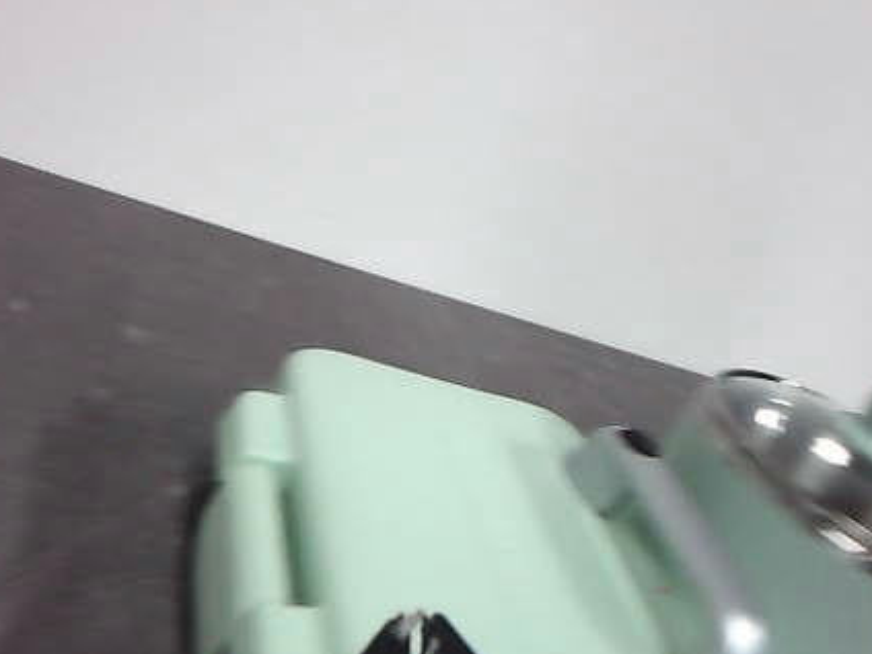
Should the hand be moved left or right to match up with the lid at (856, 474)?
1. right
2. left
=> 1.
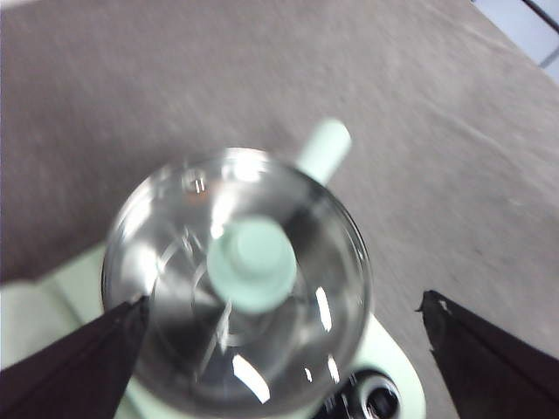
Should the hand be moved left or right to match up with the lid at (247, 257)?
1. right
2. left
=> 2.
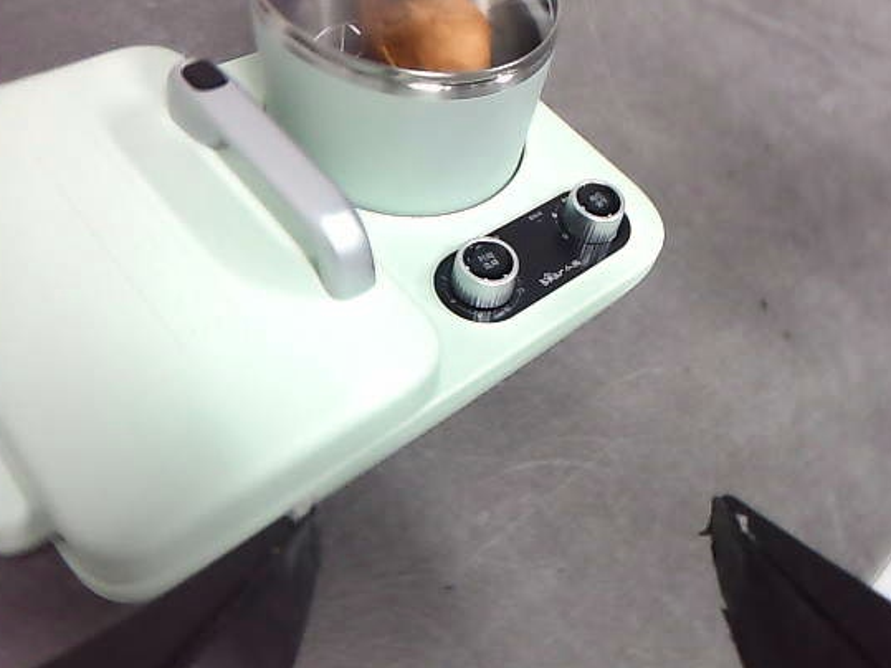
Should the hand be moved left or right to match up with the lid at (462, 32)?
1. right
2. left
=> 2.
